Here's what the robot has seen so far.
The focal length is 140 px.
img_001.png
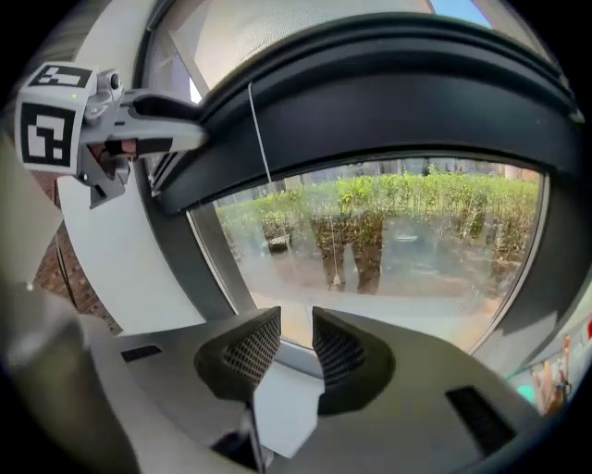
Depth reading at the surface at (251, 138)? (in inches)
4.9
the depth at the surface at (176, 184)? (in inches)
8.7
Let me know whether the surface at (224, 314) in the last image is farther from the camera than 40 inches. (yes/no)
no
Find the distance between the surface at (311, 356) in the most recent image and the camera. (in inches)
15.9
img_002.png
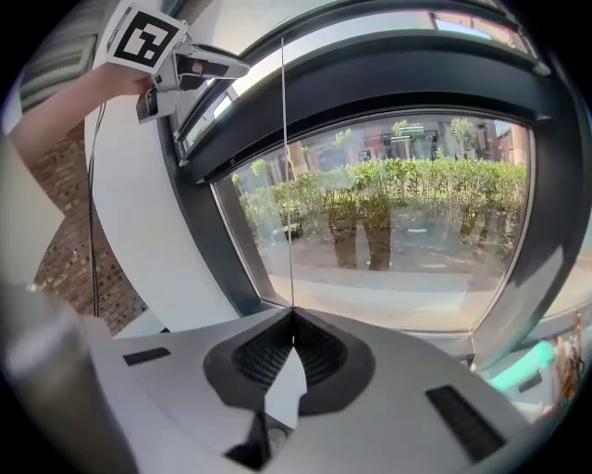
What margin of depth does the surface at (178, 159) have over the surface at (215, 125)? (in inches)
4.1
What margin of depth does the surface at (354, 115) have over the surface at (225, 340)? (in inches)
4.2
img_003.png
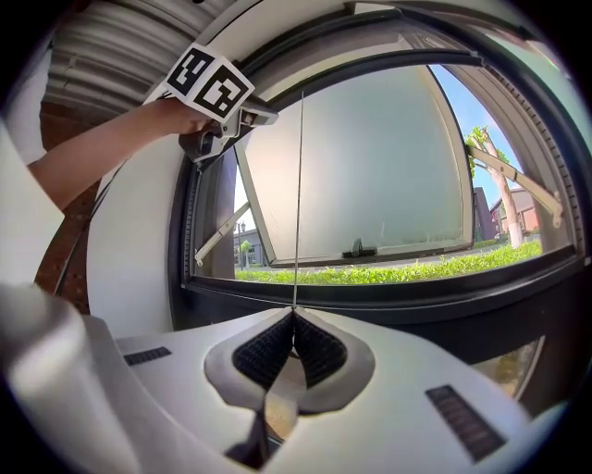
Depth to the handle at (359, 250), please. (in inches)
17.6
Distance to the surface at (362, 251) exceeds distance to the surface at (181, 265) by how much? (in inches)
4.3
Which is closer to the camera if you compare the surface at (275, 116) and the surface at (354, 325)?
surface at (354, 325)
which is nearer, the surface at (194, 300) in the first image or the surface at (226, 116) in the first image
surface at (226, 116) in the first image
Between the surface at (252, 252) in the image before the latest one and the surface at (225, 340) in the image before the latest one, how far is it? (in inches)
21.9
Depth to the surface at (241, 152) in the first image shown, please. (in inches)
5.3
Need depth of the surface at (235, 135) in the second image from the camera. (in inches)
8.7
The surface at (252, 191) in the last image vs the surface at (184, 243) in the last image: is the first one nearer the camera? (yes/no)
no
